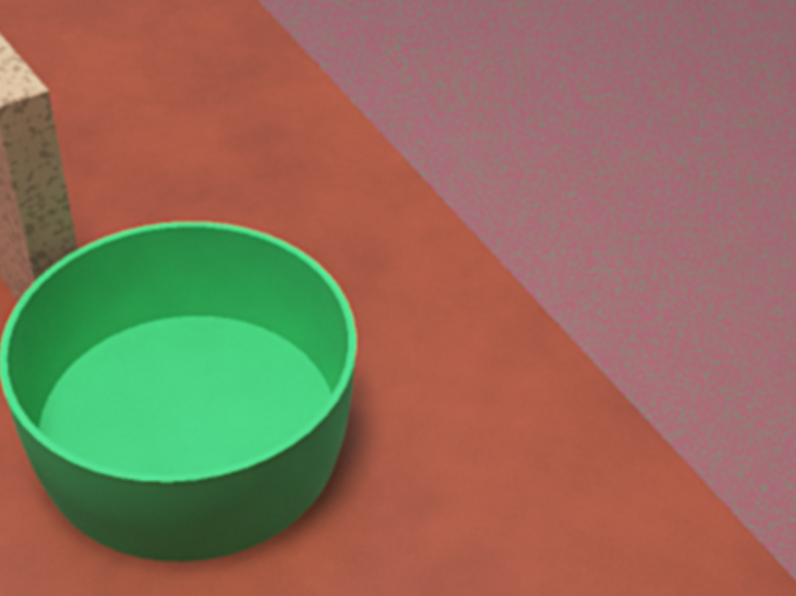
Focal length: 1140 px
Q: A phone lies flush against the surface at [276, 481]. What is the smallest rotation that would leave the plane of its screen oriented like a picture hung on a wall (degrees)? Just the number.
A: 2
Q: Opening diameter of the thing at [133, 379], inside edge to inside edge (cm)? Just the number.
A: 11.7
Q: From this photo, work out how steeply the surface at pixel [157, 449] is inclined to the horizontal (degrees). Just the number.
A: 0
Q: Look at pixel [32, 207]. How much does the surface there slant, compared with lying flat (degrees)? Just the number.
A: 90
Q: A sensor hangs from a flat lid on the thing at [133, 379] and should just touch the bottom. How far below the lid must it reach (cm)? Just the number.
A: 4.6
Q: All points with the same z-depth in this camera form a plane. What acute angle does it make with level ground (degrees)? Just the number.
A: 46
